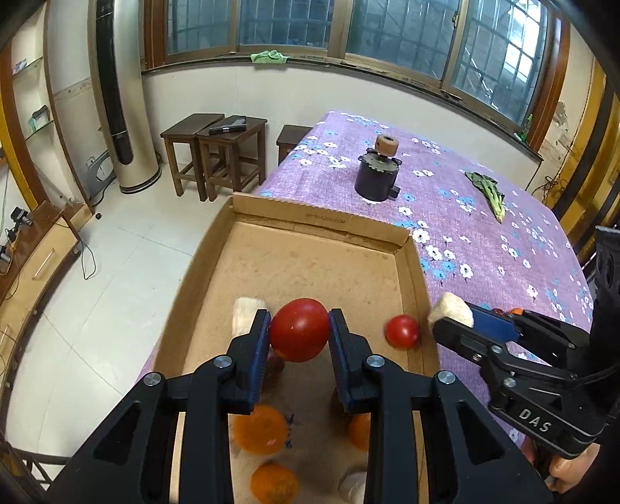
Q: What depth would a depth sensor at the camera report for the big tomato at pixel (300,330) (metres)?
A: 0.103
Q: What depth would a depth sensor at the camera report for the cardboard box at pixel (318,227) (metres)?
A: 0.257
Q: What depth would a depth sensor at the camera report for pixel (102,230) (metres)?
A: 1.201
Q: What depth would a depth sensor at the camera report for pixel (218,203) (metres)?
A: 1.436
Q: What depth would a depth sensor at the camera report for pixel (262,176) (metres)?
A: 1.516
Q: What depth would a depth sensor at the camera report for pixel (150,263) (metres)?
A: 1.103
Q: Say how far the big tomato at pixel (300,330) is from the cardboard box at pixel (318,227). Report lengths in metres.
A: 0.167
